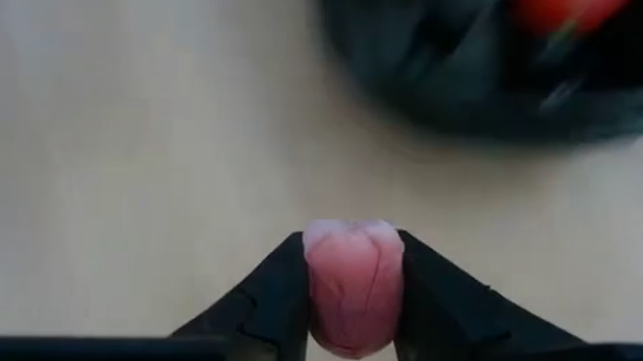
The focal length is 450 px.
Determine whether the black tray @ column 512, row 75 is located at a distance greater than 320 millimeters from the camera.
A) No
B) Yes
A
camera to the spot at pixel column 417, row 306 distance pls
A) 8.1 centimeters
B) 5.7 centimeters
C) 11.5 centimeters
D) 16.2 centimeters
A
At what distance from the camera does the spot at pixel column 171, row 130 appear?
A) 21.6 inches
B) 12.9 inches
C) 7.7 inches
C
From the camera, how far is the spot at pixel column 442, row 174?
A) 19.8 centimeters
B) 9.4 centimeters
A
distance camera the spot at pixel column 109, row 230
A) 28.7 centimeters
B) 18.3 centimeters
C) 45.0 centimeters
B
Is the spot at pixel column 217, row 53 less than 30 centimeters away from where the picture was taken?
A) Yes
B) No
A
